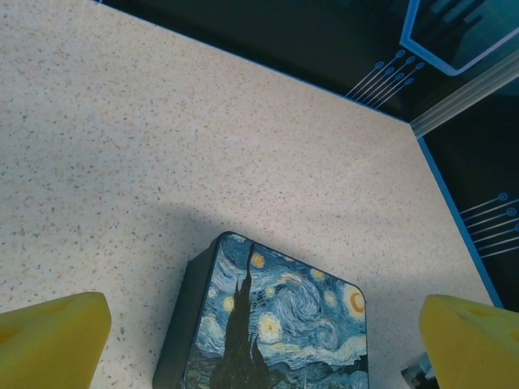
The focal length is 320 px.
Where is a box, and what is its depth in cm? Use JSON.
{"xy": [283, 324], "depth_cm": 25.9}
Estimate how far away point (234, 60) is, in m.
0.519
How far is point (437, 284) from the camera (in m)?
0.555
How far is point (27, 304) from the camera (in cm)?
23.3
